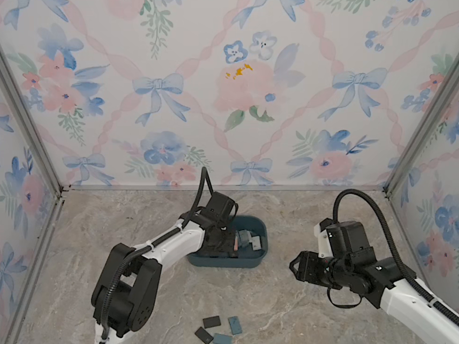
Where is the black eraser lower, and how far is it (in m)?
(202, 333), 0.900 m
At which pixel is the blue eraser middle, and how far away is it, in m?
(234, 321), 0.916 m
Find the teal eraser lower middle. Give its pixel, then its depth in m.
(227, 340), 0.895 m
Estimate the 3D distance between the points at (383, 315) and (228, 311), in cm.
41.4
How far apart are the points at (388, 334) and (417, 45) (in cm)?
74.3
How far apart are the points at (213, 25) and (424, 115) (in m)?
0.671
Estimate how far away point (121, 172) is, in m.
1.206
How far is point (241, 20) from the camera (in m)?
0.854
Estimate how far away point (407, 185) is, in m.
1.173
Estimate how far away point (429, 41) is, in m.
0.874
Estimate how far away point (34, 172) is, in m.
1.117
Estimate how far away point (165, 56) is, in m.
0.913
